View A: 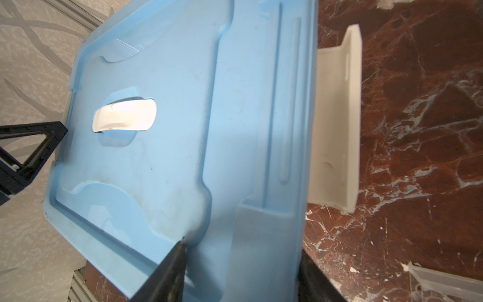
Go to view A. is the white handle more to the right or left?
Left
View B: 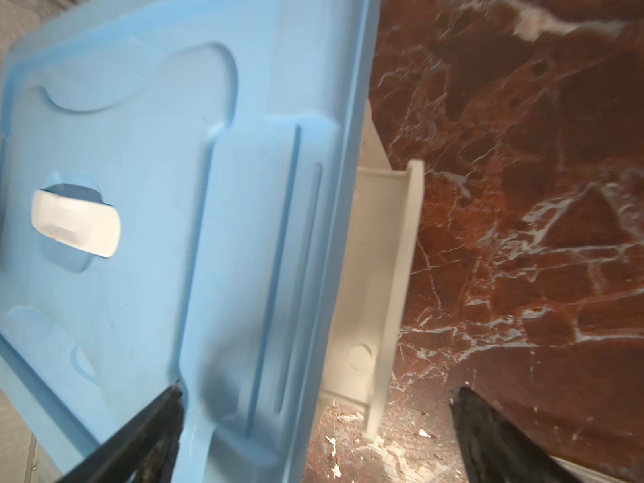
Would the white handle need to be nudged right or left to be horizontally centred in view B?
Right
